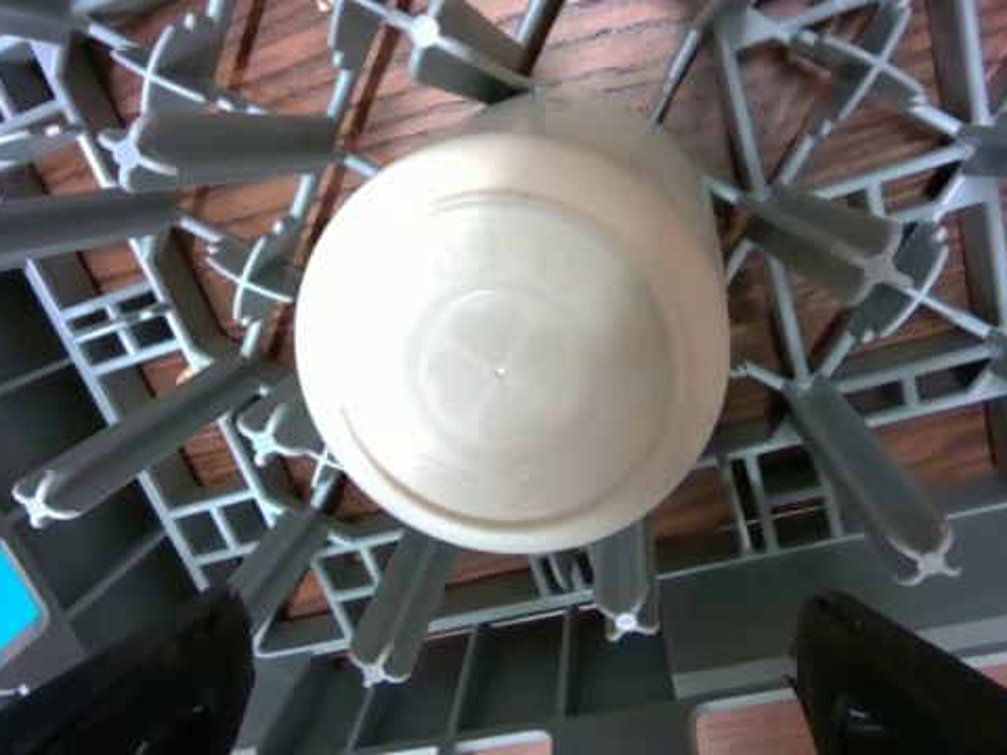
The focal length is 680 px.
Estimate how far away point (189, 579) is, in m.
0.231
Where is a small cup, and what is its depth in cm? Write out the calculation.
Location: (510, 344)
Edges: (296, 371), (724, 286)
Apparent size = √((724 − 296)² + (371 − 286)²) = 436 px
Real size ≈ 5.6 cm
Depth = focal length × real size ÷ apparent size = 680 × 5.6 ÷ 436 = 8.7 cm
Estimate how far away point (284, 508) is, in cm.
21.5
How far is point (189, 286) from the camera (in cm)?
20.6
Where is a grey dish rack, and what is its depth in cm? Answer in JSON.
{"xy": [47, 231], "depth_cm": 14.4}
